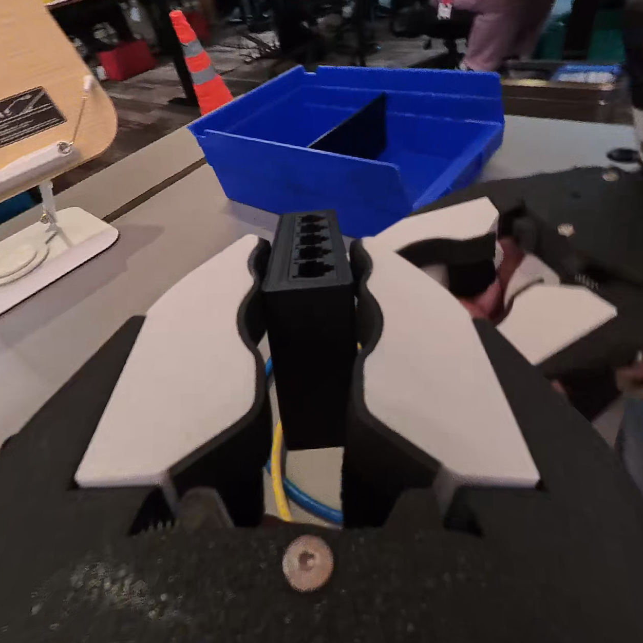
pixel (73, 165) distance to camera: 41.4 centimeters.
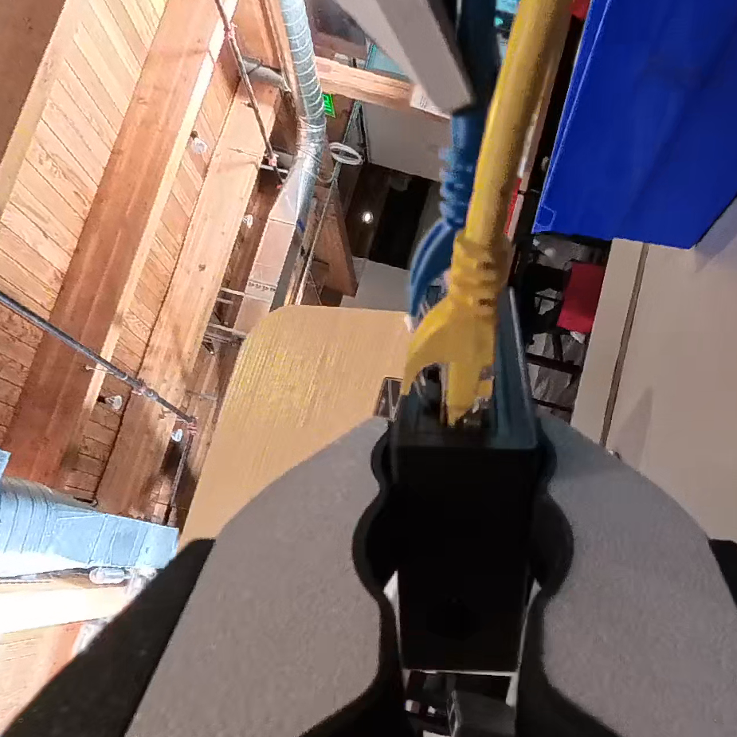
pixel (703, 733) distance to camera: 5.6 centimeters.
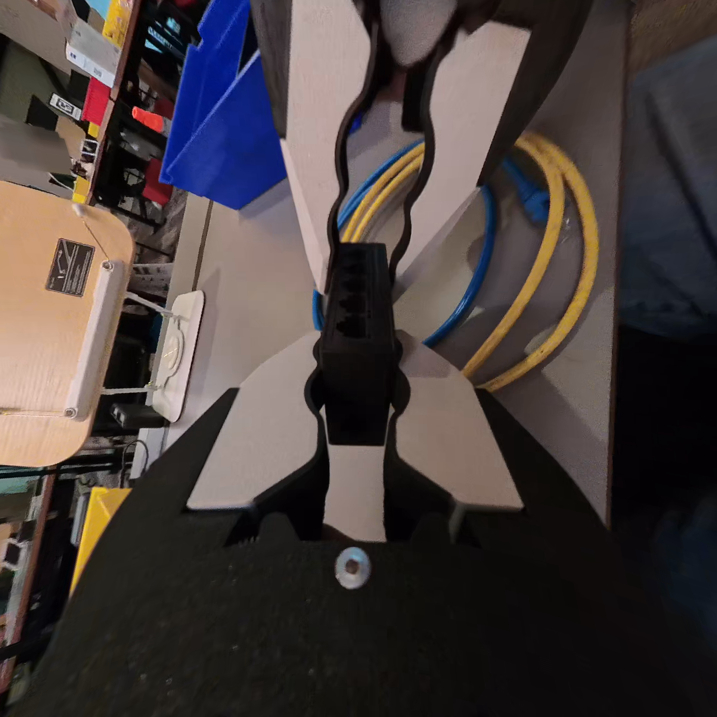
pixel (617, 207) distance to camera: 14.6 centimeters.
